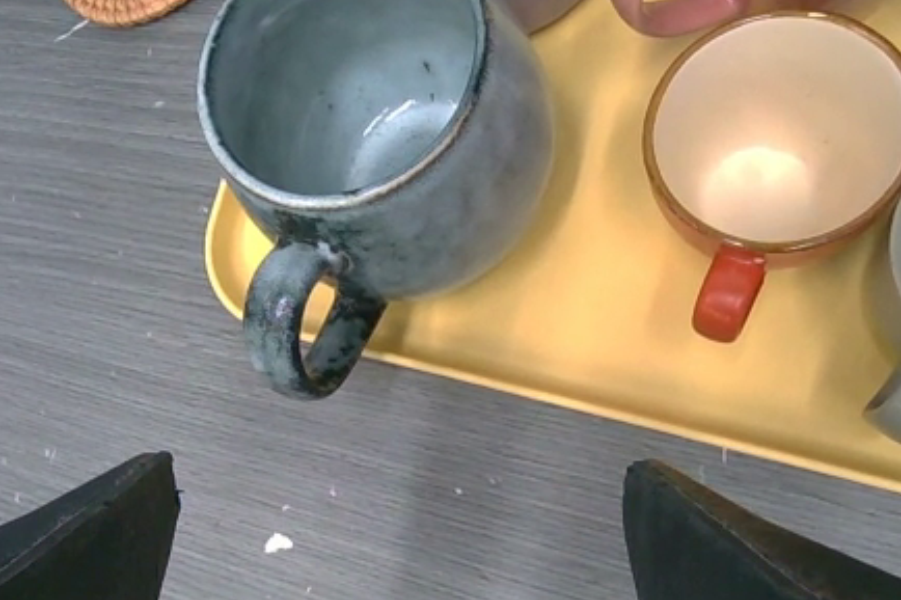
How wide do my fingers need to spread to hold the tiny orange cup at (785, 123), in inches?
2.6 in
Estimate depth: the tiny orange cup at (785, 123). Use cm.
23.5 cm
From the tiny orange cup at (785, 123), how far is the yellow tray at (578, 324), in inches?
3.3 in
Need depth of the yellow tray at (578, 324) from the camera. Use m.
0.264 m
